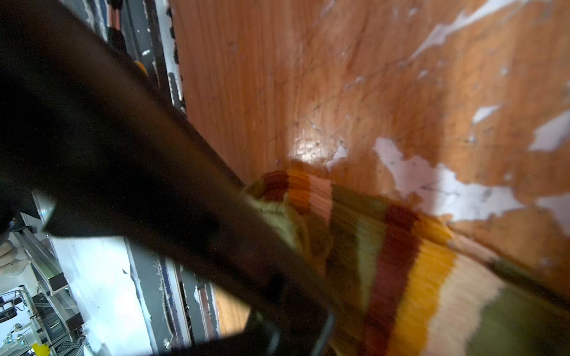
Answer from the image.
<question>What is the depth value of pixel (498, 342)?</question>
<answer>Along the camera's viewing axis, pixel (498, 342) is 6.1 centimeters out.</answer>
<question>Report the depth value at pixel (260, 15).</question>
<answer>The camera is separated from pixel (260, 15) by 7.6 centimeters.</answer>
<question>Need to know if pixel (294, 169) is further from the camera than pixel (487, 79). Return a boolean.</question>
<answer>True</answer>
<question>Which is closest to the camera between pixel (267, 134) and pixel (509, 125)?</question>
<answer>The nearer to the camera, of pixel (267, 134) and pixel (509, 125), is pixel (509, 125).</answer>
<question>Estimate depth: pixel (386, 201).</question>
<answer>From the lens, pixel (386, 201) is about 6.9 centimeters away.</answer>
